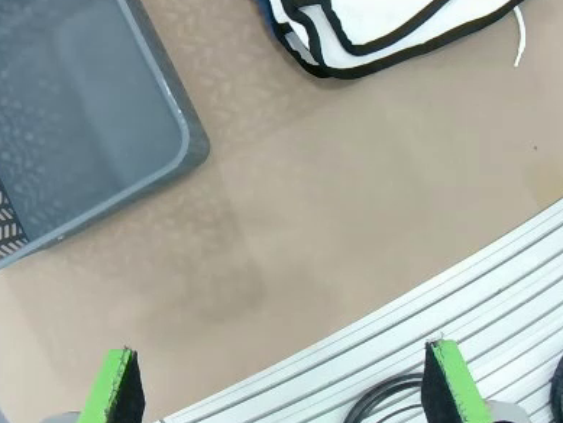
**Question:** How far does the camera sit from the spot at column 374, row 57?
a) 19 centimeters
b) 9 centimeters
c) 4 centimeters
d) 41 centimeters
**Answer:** d) 41 centimeters

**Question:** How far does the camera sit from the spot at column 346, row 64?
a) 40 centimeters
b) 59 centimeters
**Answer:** a) 40 centimeters

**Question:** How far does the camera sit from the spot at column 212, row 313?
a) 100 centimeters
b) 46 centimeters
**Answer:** b) 46 centimeters

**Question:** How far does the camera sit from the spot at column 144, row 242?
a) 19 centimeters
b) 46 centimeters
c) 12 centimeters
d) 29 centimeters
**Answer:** b) 46 centimeters

